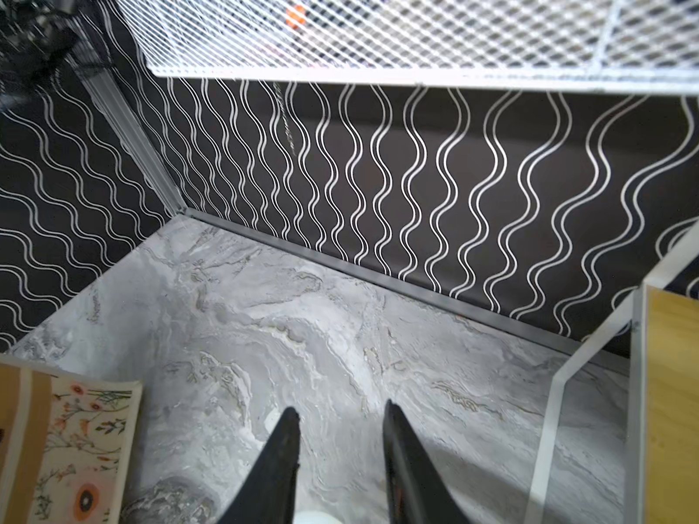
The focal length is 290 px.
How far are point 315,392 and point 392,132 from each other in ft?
1.000

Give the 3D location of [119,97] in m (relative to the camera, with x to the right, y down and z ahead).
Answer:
(-0.437, -0.293, 0.535)

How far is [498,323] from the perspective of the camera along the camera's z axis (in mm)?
404

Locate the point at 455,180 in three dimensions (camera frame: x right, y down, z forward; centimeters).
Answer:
(12.0, -8.7, 33.7)

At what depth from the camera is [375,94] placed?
31.9 cm

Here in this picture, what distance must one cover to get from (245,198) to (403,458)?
1.871 feet

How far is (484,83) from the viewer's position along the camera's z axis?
0.453ft

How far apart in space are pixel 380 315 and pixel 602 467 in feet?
0.850

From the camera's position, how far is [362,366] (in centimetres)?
37.5

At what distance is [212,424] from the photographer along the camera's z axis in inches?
13.79

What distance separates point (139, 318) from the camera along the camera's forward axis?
469 millimetres

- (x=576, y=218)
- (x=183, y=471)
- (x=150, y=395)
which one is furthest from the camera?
(x=150, y=395)

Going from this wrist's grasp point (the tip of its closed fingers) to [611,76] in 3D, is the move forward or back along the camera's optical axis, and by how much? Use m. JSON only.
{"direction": "forward", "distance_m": 0.021}

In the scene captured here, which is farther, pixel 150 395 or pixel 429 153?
pixel 150 395

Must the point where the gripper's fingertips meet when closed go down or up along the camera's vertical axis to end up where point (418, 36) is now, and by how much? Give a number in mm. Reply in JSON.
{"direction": "up", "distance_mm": 150}

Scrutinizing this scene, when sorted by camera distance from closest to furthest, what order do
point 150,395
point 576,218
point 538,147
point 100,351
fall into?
1. point 538,147
2. point 576,218
3. point 150,395
4. point 100,351

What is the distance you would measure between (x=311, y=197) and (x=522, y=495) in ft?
1.382

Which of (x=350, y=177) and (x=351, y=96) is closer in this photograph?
(x=351, y=96)

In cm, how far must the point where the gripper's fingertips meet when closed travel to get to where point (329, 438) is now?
26.7

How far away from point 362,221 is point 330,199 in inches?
2.38

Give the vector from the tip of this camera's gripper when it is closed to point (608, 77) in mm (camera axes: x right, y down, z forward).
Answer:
(106, -117, 22)

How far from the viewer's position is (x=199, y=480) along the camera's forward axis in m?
0.314

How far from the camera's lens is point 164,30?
213 mm

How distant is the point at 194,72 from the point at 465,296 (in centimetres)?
40.9

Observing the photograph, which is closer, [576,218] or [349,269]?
[576,218]

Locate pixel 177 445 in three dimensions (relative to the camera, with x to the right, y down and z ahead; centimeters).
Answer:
(-20.1, 19.9, 34.0)

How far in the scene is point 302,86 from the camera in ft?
1.171
